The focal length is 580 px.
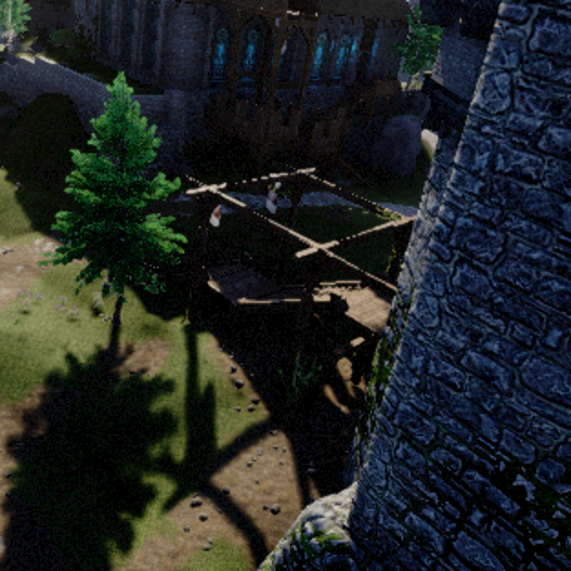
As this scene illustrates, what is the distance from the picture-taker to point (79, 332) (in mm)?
25469

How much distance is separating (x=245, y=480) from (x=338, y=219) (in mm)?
23454

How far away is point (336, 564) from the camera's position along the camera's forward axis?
495 inches

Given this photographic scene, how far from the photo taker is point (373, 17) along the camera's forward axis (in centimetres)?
4964

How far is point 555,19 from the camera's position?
7.49 metres

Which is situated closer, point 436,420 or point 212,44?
point 436,420

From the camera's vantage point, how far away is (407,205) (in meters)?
49.3

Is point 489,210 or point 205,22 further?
point 205,22

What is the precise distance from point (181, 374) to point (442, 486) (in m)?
14.6

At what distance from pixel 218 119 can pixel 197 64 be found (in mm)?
4067

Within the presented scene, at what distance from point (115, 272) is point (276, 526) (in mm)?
10786

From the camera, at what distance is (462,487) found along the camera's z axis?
34.4ft

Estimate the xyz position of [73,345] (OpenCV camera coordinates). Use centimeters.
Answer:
(-909, 246, 2457)

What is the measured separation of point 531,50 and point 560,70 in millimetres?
473

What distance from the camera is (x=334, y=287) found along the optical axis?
26.2 m

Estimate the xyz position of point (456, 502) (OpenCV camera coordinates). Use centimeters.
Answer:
(284, 360, 1064)

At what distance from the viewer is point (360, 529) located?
12468mm

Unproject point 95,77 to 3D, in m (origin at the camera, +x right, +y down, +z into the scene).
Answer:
(-13.60, -14.93, 39.30)

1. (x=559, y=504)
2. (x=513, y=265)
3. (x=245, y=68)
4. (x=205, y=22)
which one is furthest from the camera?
(x=245, y=68)

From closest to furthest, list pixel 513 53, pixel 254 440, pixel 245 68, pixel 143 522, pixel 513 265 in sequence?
pixel 513 53
pixel 513 265
pixel 143 522
pixel 254 440
pixel 245 68

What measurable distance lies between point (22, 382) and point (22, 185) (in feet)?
65.1

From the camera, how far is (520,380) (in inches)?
363

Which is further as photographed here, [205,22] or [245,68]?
[245,68]
